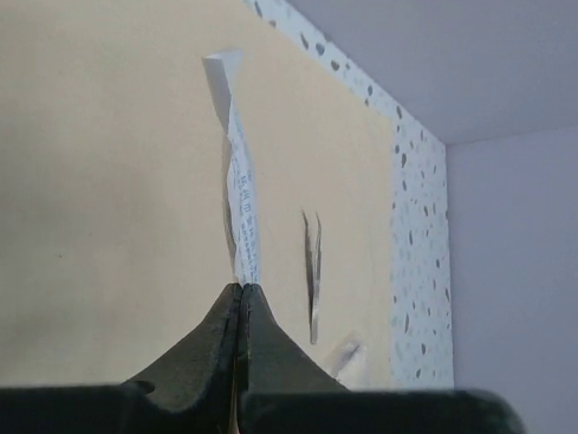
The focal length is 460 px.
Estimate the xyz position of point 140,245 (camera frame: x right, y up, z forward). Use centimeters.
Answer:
(-8.6, -1.6, 26.1)

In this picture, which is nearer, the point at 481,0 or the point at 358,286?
the point at 481,0

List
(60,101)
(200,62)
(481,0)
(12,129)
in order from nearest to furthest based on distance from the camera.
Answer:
1. (12,129)
2. (60,101)
3. (200,62)
4. (481,0)

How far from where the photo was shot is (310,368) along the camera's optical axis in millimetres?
82

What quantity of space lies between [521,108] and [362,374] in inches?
18.05

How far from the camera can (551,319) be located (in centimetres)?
71.3

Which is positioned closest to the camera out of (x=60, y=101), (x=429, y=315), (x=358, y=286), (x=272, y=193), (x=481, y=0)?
(x=60, y=101)

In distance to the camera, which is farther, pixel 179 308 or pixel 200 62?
pixel 200 62

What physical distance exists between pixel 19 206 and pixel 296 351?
173 millimetres

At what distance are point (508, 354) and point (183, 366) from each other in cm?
77.5

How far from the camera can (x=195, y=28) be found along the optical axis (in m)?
0.32

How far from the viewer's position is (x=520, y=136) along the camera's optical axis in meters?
0.78

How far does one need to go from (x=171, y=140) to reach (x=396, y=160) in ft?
1.32

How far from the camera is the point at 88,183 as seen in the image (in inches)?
9.34

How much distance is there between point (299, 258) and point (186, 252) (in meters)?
0.14

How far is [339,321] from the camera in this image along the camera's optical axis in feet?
1.49

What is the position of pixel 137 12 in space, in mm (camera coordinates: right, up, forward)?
(-92, 124, 274)

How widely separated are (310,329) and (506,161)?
54.8 cm

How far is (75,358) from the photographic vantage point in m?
0.22

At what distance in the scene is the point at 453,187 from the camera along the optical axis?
828 mm

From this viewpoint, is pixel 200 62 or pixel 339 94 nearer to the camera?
pixel 200 62

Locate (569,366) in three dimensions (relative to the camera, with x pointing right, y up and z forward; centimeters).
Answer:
(41.3, -22.0, 69.2)

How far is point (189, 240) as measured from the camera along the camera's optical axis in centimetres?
29.5
